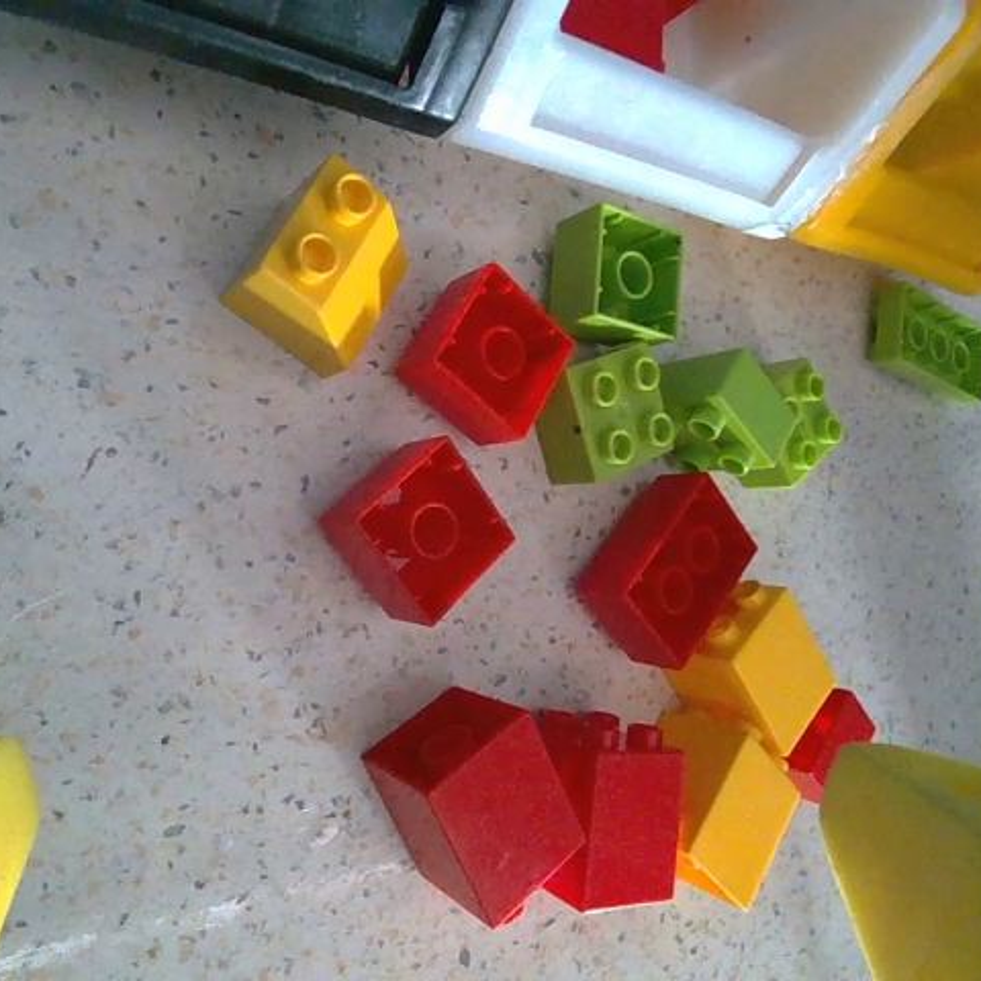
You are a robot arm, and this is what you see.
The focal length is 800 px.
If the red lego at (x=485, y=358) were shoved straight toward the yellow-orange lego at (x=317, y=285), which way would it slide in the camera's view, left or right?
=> Left.
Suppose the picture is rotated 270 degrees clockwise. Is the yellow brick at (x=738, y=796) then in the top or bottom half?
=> Top.
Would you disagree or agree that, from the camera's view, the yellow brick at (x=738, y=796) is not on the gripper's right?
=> Disagree.
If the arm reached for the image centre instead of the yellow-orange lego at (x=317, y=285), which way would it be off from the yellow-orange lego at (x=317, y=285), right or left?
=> Right.
